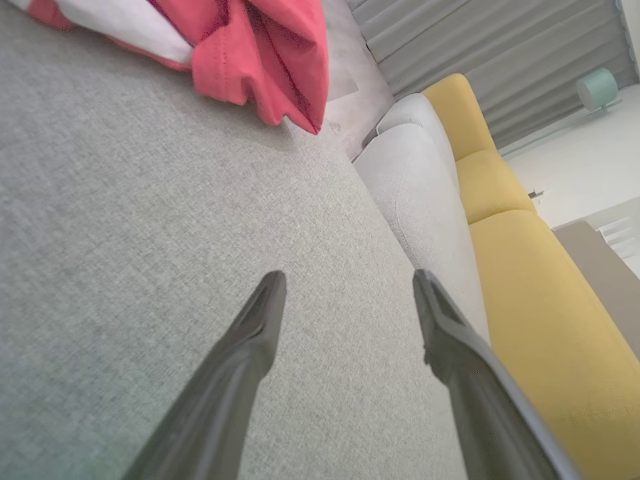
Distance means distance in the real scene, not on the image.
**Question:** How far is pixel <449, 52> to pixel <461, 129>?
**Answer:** About 1.08 m.

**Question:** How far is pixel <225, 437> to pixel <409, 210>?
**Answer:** About 0.65 m.

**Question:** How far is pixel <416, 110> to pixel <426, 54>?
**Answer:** About 1.92 m.

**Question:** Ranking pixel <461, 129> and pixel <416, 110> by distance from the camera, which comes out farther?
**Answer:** Pixel <461, 129>.

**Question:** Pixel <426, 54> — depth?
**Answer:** About 3.19 m.

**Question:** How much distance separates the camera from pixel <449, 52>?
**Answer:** About 3.12 m.

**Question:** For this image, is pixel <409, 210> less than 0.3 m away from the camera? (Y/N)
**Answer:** N.

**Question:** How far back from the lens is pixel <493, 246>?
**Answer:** About 1.36 m.

